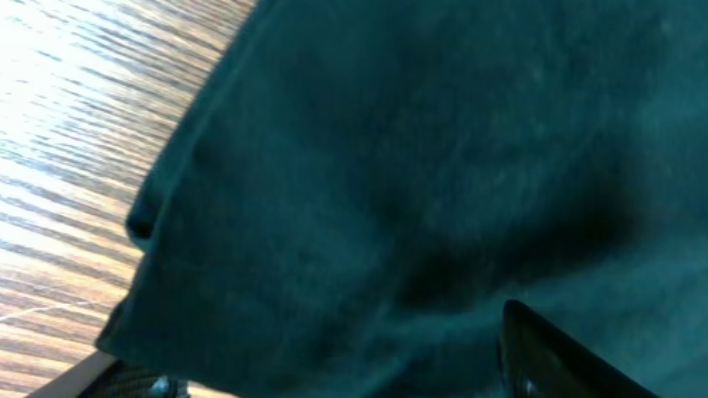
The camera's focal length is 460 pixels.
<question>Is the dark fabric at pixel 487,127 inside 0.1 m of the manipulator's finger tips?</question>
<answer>Yes</answer>
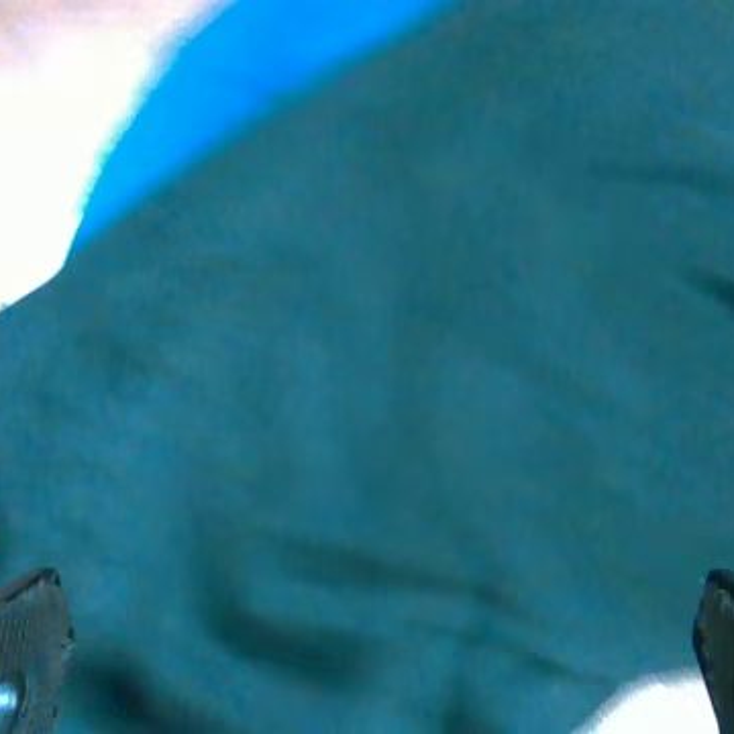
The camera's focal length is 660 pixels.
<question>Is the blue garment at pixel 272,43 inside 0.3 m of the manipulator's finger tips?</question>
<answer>Yes</answer>
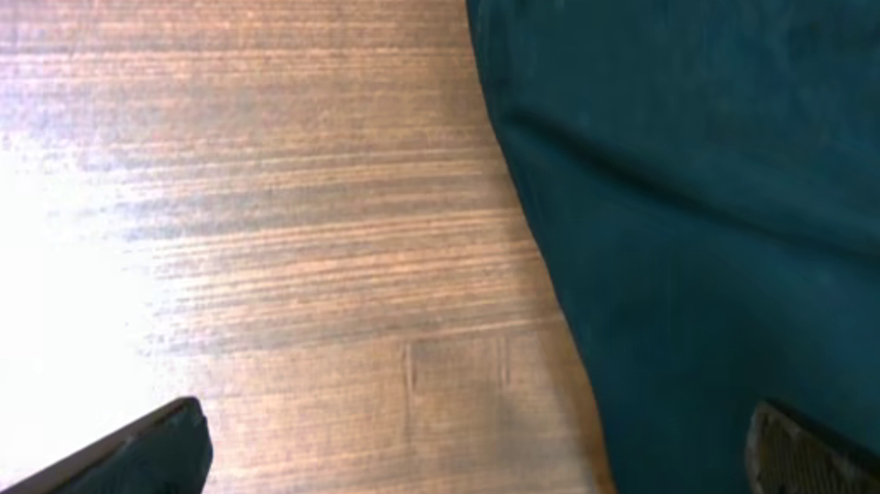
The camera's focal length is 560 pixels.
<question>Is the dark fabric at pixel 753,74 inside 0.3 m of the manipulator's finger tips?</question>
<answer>Yes</answer>
